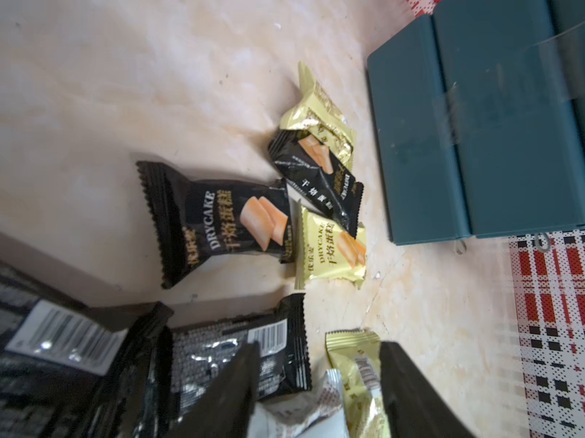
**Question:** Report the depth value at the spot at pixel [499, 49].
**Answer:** 172mm

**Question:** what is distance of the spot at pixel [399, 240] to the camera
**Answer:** 242mm

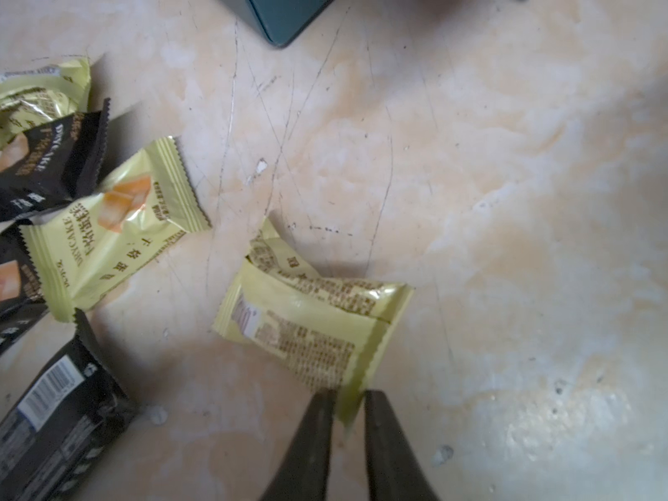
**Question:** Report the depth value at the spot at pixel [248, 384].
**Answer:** 126mm

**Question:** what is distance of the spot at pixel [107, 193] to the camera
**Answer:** 141mm

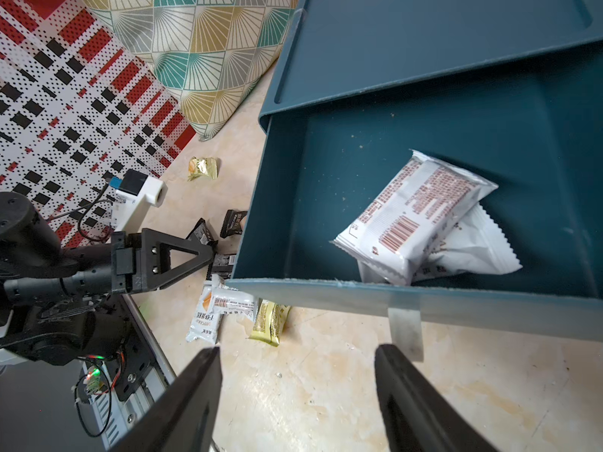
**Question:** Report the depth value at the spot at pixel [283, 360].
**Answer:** 326mm

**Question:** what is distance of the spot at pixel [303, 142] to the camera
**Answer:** 236mm

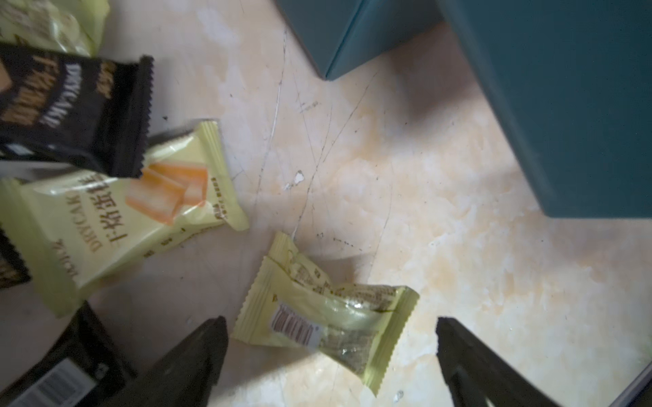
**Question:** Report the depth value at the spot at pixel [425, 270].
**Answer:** 163mm

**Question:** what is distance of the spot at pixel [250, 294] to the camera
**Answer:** 122mm

